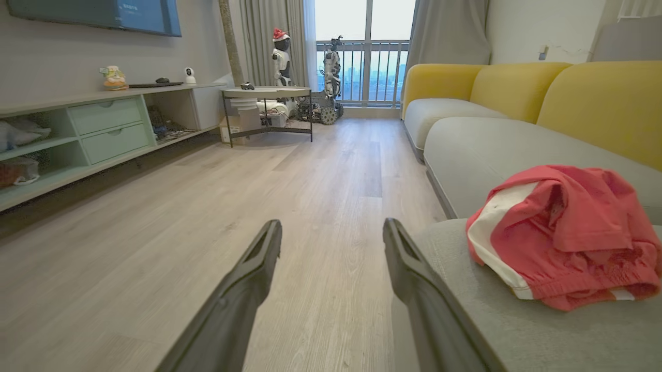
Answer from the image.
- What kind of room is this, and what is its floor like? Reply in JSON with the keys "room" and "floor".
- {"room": "living room", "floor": "light wood-look planks"}
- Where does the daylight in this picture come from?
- The window at the far end
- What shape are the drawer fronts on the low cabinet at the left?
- Rectangular
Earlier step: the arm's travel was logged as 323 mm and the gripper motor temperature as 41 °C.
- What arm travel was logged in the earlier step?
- The arm's travel was logged as 323 mm.
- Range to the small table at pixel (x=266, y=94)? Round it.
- 2.1 m
